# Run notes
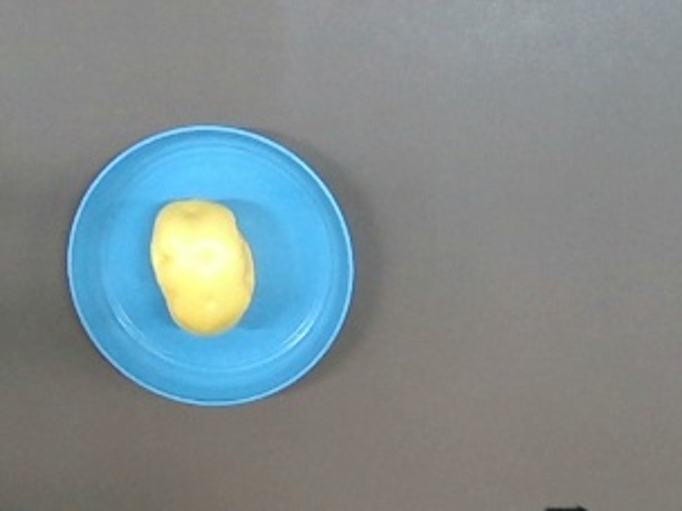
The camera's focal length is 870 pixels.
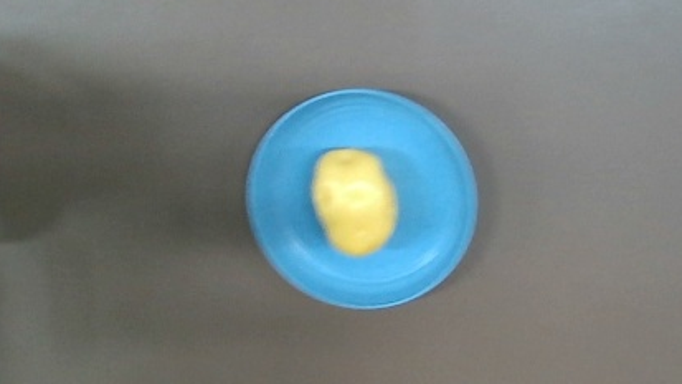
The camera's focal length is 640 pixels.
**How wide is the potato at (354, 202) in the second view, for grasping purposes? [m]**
0.067

